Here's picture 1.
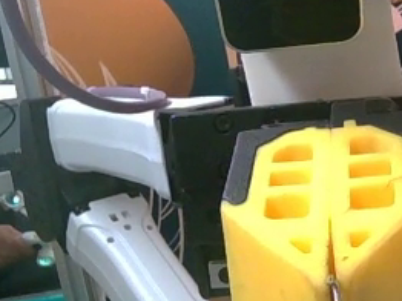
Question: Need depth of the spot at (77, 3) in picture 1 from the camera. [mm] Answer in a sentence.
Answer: That's 751mm.

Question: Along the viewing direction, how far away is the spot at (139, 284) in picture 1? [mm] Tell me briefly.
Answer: Estimated at 461mm.

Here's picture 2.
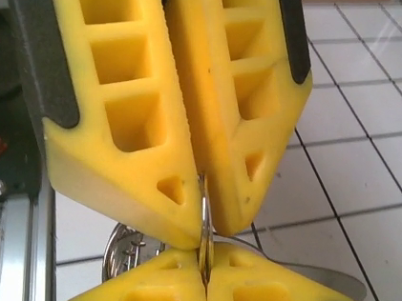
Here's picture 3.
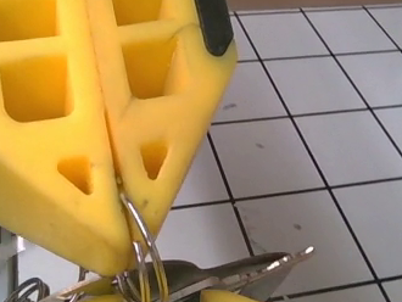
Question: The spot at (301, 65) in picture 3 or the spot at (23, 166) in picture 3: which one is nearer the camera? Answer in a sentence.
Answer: It looks like the spot at (23, 166) in picture 3 is nearer.

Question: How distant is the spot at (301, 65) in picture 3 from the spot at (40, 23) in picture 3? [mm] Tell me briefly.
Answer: Estimated: 567mm.

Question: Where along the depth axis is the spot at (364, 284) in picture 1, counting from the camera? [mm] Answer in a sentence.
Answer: The spot at (364, 284) in picture 1 sits about 113mm away.

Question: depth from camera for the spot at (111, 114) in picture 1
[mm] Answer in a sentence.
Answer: It's roughly 432mm from the lens.

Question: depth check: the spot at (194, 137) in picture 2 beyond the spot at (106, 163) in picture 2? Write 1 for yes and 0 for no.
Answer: 1

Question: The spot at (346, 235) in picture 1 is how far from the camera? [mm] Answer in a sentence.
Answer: I'd estimate 121mm.

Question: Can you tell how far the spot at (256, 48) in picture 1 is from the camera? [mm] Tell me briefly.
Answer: Roughly 183mm.

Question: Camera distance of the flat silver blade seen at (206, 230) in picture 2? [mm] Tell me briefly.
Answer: Depth: 76mm.

